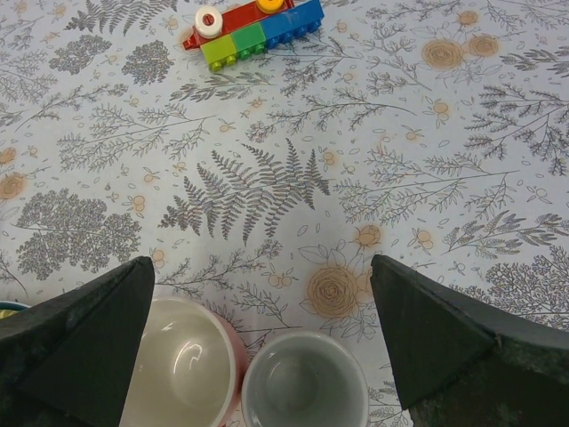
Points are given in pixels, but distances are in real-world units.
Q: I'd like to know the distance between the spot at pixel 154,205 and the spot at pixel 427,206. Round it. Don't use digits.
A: twenty-four centimetres
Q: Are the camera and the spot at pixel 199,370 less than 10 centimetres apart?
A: no
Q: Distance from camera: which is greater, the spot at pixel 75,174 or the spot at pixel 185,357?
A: the spot at pixel 75,174
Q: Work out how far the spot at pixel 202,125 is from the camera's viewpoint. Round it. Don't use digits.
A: thirty-eight centimetres
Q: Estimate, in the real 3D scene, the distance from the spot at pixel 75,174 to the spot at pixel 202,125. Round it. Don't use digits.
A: fourteen centimetres
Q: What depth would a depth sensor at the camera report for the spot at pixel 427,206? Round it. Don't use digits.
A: thirty-three centimetres
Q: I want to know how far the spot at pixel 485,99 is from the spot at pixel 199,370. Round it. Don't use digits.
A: thirty-five centimetres
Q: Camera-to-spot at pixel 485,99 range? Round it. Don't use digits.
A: thirty-seven centimetres
